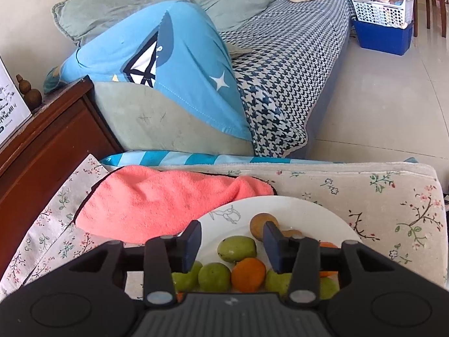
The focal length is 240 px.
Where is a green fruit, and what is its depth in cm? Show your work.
Position in the image: (234, 249)
Edges: (217, 253), (255, 243)
Size in pixels = sqrt((255 - 217)^2 + (253 - 243)^2) = 39 px
Real size ≈ 3.5 cm
Distance from the camera = focal length * real size / size in pixels = 240 * 3.5 / 39 = 21.5 cm
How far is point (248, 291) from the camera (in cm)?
18.1
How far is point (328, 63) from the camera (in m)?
0.788
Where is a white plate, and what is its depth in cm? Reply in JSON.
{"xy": [311, 218], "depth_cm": 22.2}
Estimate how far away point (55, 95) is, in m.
0.422
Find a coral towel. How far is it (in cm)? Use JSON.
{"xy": [139, 203], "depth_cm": 29.8}
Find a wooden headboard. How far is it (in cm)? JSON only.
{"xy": [24, 174], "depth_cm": 32.5}
